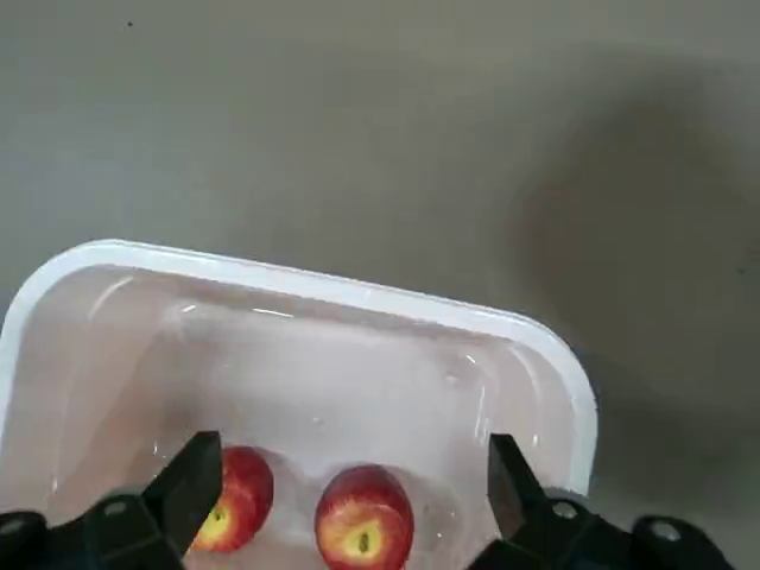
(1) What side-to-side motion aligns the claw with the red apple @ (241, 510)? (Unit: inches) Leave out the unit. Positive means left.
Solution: 3.7
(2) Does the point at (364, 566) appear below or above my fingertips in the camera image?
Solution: below
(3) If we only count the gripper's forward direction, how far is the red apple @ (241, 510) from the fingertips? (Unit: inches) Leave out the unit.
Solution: 6.1
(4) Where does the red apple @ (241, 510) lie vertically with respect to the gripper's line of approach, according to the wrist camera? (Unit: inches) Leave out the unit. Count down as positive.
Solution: 5.0
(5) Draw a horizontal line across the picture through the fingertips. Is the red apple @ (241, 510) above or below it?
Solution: below
